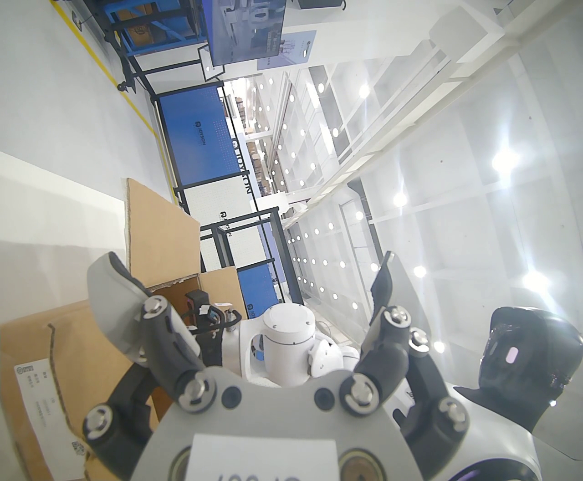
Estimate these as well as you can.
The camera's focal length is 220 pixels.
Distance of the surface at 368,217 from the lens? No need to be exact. Approx. 574 centimeters.
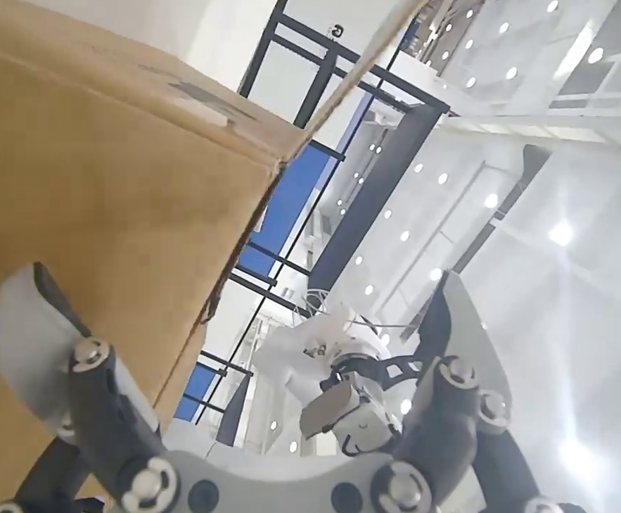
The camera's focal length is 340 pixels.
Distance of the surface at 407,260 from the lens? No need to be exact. Approx. 649 centimeters.
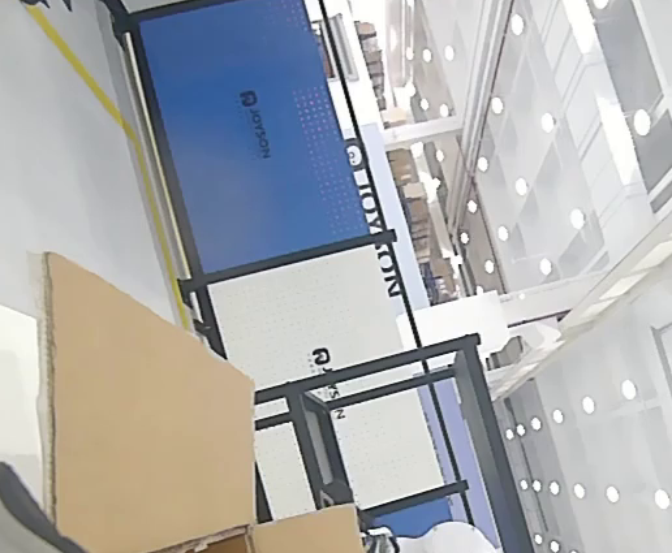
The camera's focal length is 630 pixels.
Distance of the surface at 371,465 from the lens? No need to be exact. Approx. 306 centimeters.
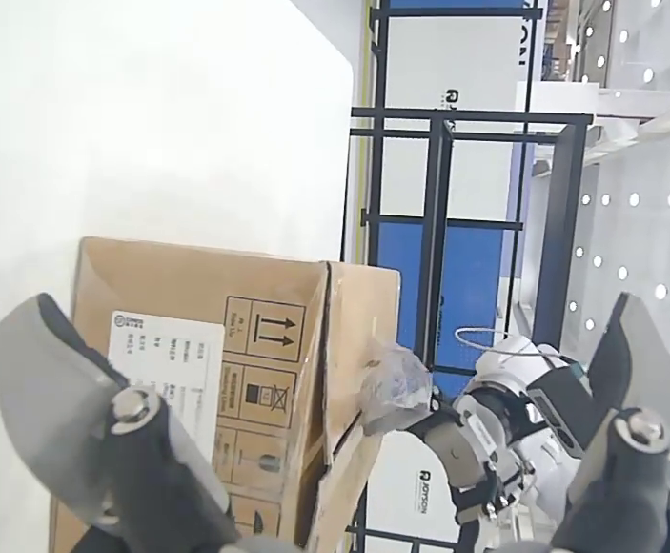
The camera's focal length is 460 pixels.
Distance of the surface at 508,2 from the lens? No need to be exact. Approx. 272 centimeters.
